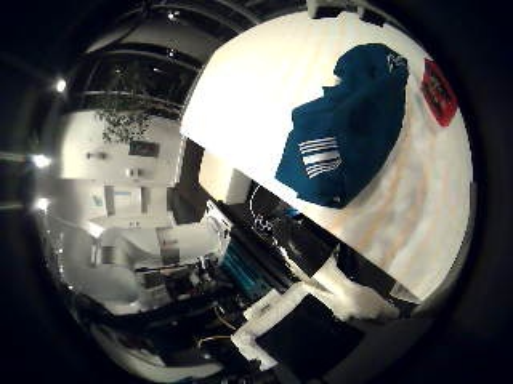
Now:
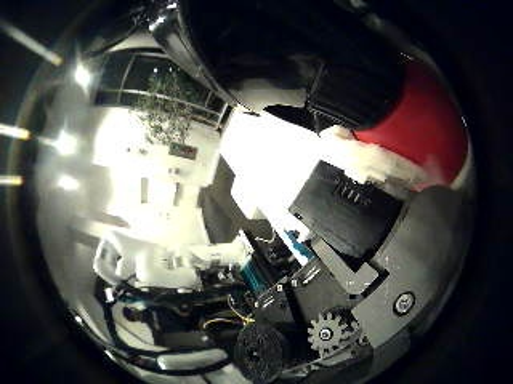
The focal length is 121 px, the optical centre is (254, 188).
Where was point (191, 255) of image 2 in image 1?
[128, 244]
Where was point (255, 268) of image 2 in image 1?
[242, 254]
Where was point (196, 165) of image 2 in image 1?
[160, 164]
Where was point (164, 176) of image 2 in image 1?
[127, 181]
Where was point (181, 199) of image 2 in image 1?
[149, 204]
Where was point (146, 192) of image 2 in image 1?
[112, 203]
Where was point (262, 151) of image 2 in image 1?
[228, 101]
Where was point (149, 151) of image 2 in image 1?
[110, 153]
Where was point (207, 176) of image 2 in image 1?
[173, 174]
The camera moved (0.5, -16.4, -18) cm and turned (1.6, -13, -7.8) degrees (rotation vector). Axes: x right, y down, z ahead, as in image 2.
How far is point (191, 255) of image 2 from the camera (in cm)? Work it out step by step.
In image 1: (128, 244)
Lens distortion: too large to triangulate
Estimated depth ≈ 39.2 cm
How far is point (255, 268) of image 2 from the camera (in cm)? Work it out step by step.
In image 1: (242, 254)
Lens distortion: too large to triangulate
Estimated depth ≈ 45.1 cm
